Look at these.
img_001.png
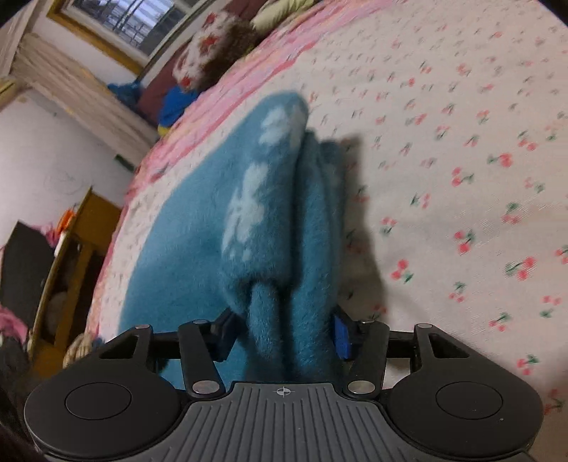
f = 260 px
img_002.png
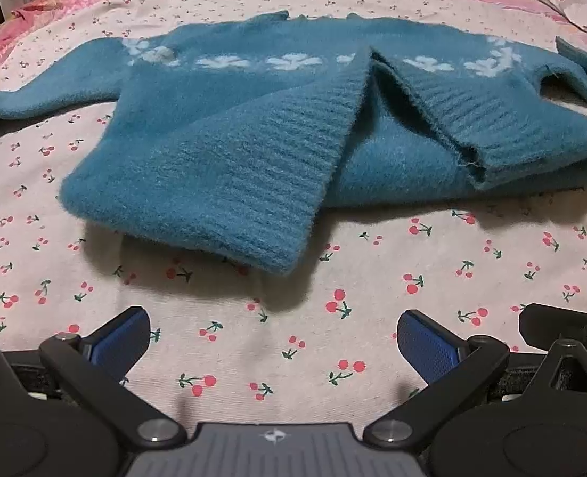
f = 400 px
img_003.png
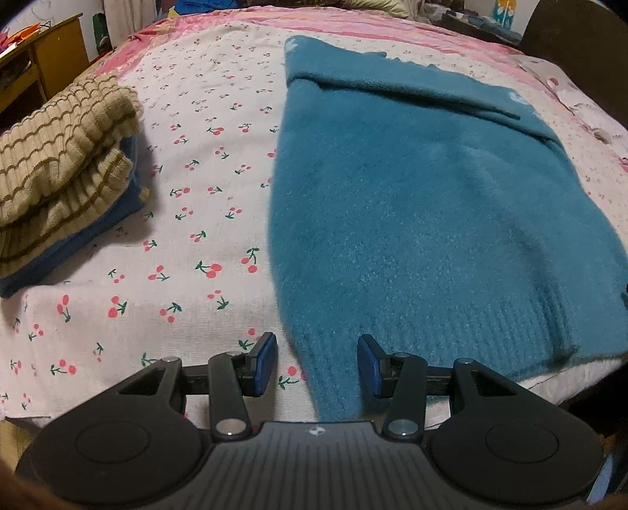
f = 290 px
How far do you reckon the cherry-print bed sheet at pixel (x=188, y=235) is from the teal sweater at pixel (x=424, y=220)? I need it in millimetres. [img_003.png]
165 millimetres
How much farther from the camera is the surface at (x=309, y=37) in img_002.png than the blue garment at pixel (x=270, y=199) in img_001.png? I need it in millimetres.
300 millimetres
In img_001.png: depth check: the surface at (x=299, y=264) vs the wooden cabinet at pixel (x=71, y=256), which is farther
the wooden cabinet at pixel (x=71, y=256)
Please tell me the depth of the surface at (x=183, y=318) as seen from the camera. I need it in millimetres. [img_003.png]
152 millimetres
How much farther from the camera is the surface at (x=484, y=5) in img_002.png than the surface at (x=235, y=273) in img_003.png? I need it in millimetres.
478 millimetres
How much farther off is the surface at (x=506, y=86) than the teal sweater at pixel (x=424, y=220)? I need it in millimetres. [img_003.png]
294 millimetres
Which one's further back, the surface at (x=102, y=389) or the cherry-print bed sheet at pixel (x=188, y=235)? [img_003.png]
the cherry-print bed sheet at pixel (x=188, y=235)
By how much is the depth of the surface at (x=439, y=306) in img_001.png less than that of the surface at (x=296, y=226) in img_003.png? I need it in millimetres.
62 millimetres
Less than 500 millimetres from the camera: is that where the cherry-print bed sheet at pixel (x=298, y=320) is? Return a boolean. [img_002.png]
true
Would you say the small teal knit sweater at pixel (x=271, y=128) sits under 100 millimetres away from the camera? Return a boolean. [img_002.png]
false
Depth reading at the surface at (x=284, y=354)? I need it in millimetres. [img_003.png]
150 millimetres
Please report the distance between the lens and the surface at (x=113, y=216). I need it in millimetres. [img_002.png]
203 millimetres
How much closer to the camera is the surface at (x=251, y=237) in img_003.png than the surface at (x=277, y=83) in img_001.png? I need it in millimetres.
236 millimetres
